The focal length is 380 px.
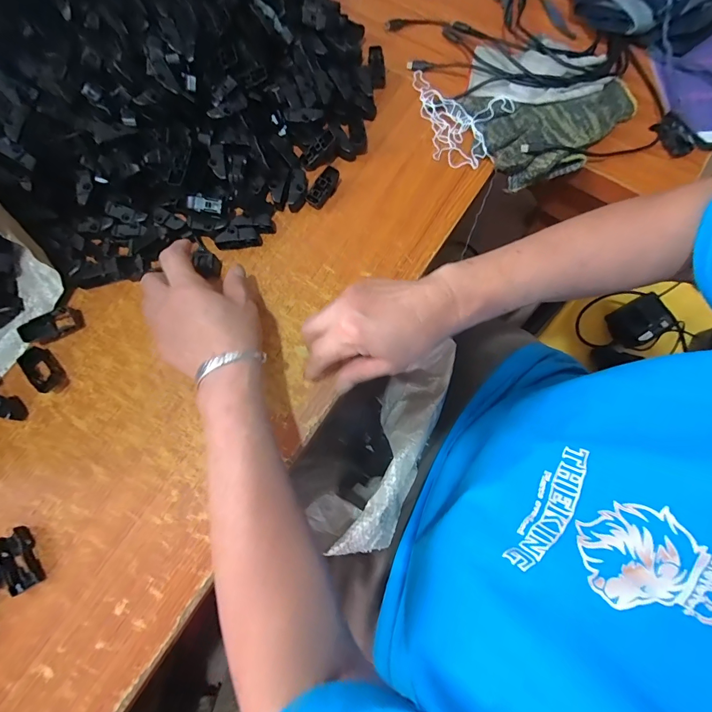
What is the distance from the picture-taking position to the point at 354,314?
0.938ft

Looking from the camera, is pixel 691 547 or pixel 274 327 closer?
pixel 691 547

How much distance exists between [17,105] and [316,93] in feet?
1.029

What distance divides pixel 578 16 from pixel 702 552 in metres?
0.615

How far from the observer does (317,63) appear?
0.430m

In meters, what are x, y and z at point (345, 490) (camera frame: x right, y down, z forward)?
(-0.014, 0.181, 0.509)

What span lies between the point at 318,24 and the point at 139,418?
479mm

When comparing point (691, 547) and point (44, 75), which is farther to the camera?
point (44, 75)

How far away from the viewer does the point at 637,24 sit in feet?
1.503

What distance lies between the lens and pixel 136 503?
35.8 cm

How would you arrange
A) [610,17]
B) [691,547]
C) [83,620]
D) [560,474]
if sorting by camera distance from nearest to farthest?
[691,547] < [560,474] < [83,620] < [610,17]

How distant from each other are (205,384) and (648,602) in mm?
300

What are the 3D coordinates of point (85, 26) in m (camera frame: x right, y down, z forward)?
(-0.323, -0.393, 0.453)

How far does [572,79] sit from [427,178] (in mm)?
204

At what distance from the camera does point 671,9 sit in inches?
18.09

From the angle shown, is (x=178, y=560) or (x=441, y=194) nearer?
(x=178, y=560)

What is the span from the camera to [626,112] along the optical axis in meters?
0.443

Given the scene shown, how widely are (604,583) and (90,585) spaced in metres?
0.405

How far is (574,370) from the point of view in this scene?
47.1cm

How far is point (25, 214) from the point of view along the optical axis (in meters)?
0.410

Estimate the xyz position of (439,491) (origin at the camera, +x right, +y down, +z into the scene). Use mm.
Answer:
(88, 142, 396)

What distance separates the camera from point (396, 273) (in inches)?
16.05

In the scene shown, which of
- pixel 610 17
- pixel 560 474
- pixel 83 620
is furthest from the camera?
pixel 610 17
